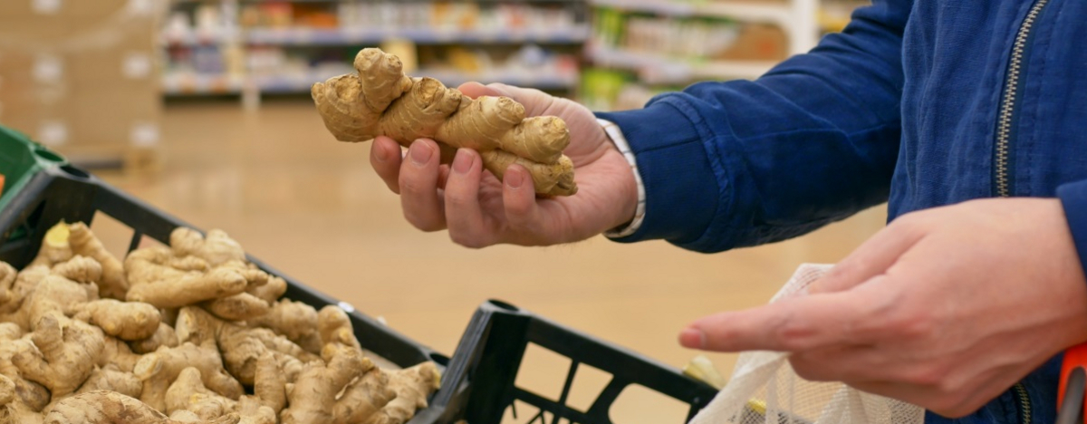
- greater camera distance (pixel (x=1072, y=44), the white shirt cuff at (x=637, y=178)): the white shirt cuff at (x=637, y=178)
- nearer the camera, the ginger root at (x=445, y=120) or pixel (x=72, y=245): the ginger root at (x=445, y=120)
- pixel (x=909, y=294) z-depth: 71.4 centimetres
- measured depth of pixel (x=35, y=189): 114.4 centimetres
